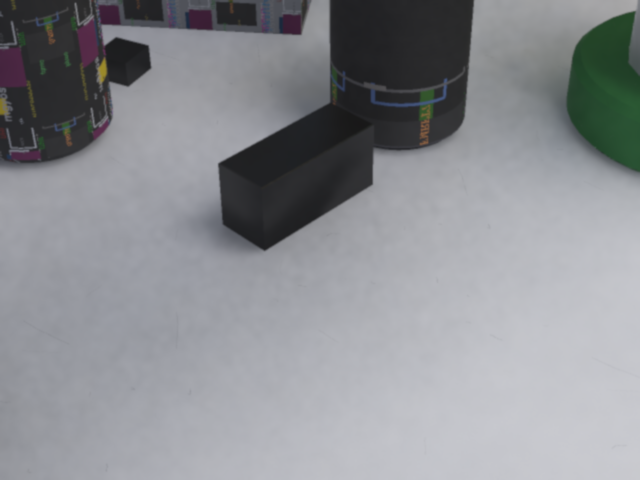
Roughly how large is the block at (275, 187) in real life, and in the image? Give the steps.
Real size ≈ 8.5 cm
Edges: (222, 217), (373, 134)
Apparent size = √((373 − 222)² + (217 − 134)²) = 172 px
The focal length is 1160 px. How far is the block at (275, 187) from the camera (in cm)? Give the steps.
Depth = focal length × real size ÷ apparent size = 1160 × 8.5 ÷ 172 = 57.3 cm
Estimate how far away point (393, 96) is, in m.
0.588
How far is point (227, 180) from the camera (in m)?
0.541
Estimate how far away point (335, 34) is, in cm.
59.1
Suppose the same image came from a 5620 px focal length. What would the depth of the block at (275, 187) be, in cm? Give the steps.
Depth = focal length × real size ÷ apparent size = 5620 × 8.5 ÷ 172 = 277.7 cm
